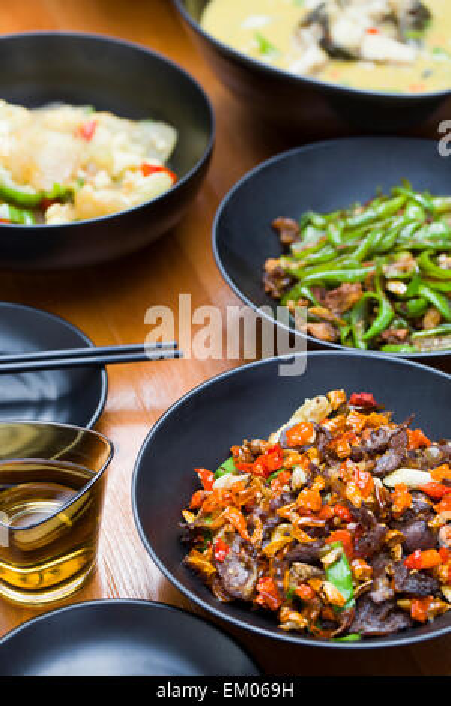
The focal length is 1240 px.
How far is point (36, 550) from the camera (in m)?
0.753
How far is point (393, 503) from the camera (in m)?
0.771
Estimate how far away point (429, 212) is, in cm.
99.9
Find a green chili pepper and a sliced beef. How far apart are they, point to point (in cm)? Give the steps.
Green chili pepper: pixel (340, 275), depth ≈ 94.1 cm
Sliced beef: pixel (239, 571), depth ≈ 75.6 cm
Gap in the image plane ≈ 20.8 cm
Depth gap = 94.1 - 75.6 = 18.5 cm
Straight-line distance = sqrt(gap in the image plane^2 + depth gap^2) = sqrt(20.8^2 + 18.5^2) = 27.8 cm
